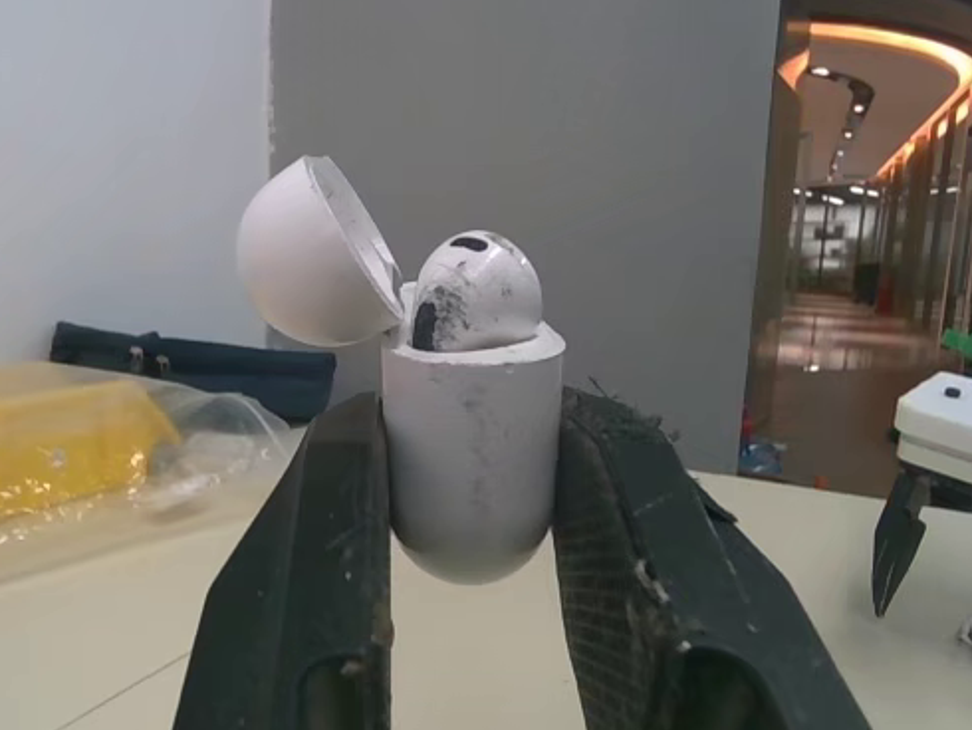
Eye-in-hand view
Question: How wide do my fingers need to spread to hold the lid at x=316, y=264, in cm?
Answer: 1.6 cm

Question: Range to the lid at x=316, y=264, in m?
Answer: 0.081 m

